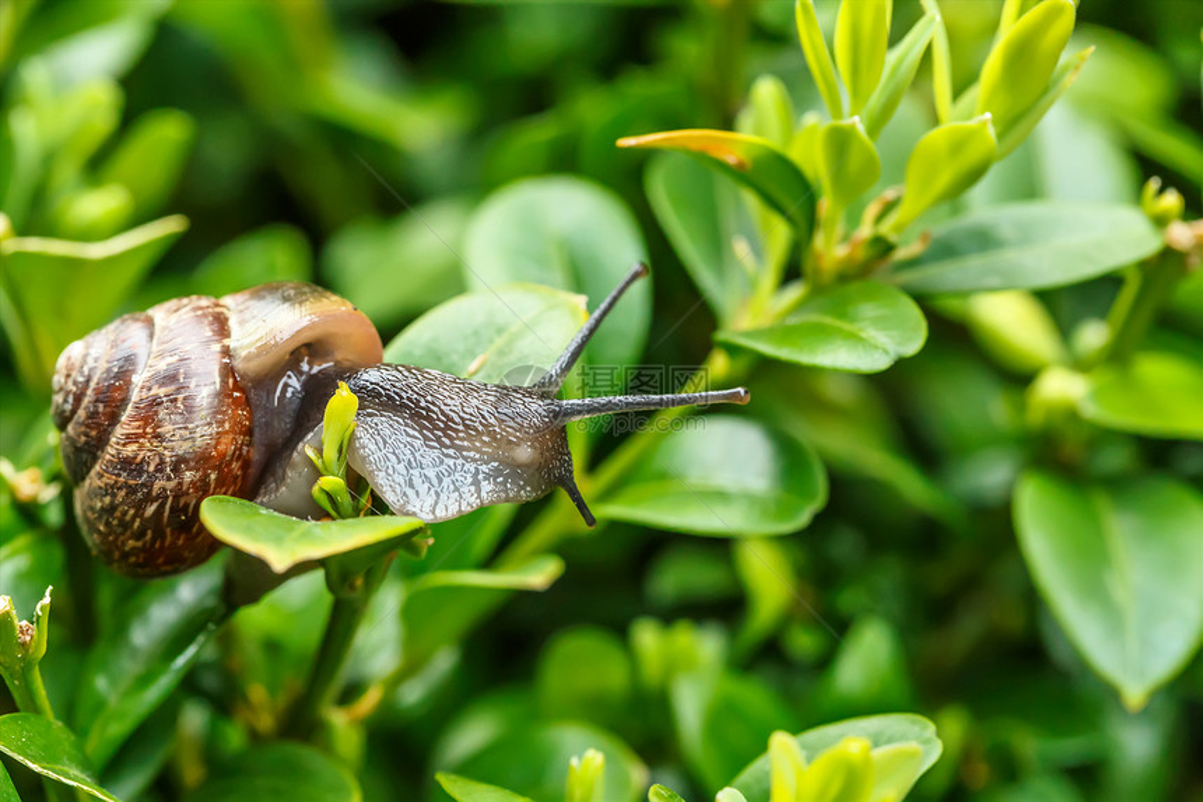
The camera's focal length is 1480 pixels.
Seen from the camera, the green leaf seen at (1030,247) lies at a depth of 0.094 m.
The 3D distance between the snail seen at (270,405) and the green leaf seen at (1030,247) comes to 0.049 m.
The distance between the lens and the snail seen at (270,405) is 0.090 m.
The depth of the spot at (1149,94) exceeds that of the yellow-green new leaf seen at (746,168) by 0.035 m.
The direct distance between the plant stem seen at (333,652) and the yellow-green new leaf seen at (746,168) works out to 0.038 m.
